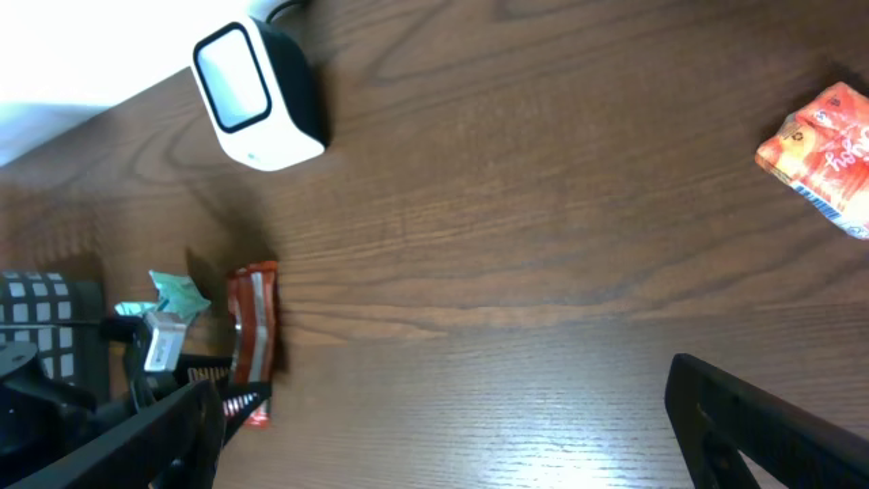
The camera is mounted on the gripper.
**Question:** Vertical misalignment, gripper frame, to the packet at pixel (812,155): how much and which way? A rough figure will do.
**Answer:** 15 millimetres up

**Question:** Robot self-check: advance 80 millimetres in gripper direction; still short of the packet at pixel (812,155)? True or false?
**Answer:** true

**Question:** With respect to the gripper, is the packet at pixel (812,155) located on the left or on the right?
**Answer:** right

